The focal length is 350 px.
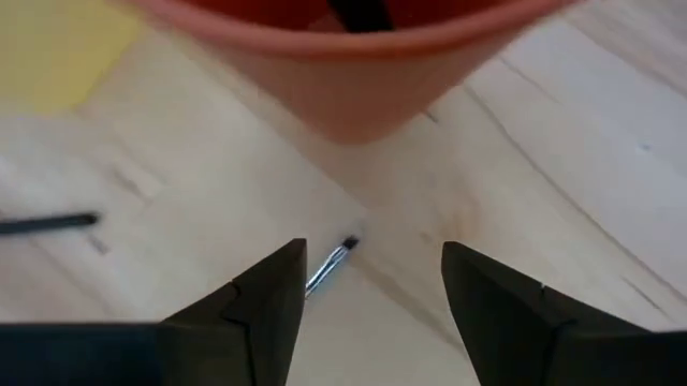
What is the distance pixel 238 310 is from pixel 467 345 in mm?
61

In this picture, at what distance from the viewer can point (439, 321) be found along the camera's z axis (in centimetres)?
13.5

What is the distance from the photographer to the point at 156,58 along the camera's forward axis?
0.478 ft

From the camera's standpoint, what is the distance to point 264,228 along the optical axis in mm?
140

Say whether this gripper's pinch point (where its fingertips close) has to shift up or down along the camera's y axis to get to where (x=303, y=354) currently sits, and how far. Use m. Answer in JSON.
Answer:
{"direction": "down", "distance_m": 0.044}

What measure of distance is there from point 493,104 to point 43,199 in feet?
0.619

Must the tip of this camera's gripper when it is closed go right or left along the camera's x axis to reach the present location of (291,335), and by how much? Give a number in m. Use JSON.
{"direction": "left", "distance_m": 0.024}

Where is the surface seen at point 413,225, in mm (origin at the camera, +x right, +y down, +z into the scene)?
(27, 12, 137)

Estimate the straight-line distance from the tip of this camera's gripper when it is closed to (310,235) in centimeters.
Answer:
3.8

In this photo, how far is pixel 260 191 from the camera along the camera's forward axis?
0.141 metres

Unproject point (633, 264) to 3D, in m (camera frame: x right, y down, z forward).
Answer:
(0.112, 0.027, 0.133)

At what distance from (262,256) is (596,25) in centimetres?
16.3

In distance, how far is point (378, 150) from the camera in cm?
14.0

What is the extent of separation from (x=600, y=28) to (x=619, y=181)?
62mm

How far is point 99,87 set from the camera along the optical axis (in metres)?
0.146

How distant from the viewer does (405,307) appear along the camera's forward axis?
0.446 ft

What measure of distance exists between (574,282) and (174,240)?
0.520 feet

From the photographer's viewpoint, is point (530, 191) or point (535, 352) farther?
point (530, 191)

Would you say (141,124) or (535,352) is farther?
(141,124)

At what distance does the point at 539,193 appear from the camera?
13.6 centimetres

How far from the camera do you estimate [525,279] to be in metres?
0.078

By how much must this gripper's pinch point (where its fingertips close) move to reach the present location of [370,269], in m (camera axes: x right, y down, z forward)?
(0.000, 0.011, 0.028)

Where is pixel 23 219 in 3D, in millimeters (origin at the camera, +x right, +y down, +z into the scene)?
(-133, 10, 144)

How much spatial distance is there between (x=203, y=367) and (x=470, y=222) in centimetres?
11.5

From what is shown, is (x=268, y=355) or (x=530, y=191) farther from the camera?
(x=530, y=191)
